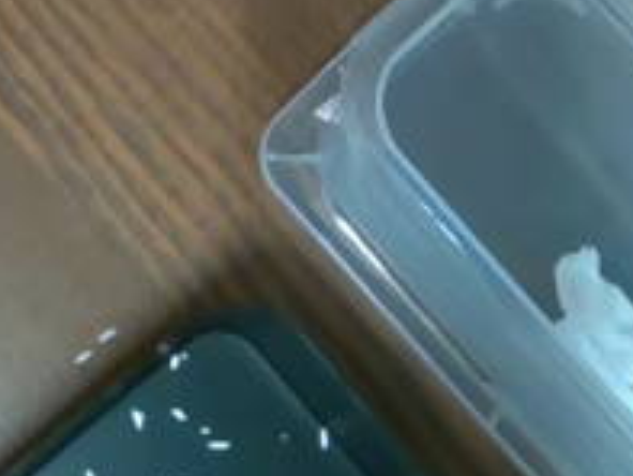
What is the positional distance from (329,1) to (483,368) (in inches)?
5.15

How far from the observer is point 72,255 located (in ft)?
1.106

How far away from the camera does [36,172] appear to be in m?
0.337

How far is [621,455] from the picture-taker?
0.352 metres

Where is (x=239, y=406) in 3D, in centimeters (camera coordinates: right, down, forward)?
(-2.6, 5.4, 34.2)

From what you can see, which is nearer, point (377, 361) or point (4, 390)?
point (4, 390)

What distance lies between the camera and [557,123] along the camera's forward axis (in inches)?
14.75

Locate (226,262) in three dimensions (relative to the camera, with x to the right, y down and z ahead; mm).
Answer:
(-30, 8, 348)

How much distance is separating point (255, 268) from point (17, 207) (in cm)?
8.1

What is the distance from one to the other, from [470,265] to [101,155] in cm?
12.5

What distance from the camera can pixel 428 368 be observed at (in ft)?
1.174

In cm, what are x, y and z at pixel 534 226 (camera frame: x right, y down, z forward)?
(6.9, -0.4, 37.1)

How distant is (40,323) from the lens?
334 mm

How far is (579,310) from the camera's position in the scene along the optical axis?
360 millimetres

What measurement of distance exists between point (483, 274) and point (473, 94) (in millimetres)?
61

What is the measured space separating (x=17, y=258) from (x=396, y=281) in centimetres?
12.5

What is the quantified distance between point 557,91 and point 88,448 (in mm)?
196

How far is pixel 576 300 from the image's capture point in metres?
0.362

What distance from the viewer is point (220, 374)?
34.1cm
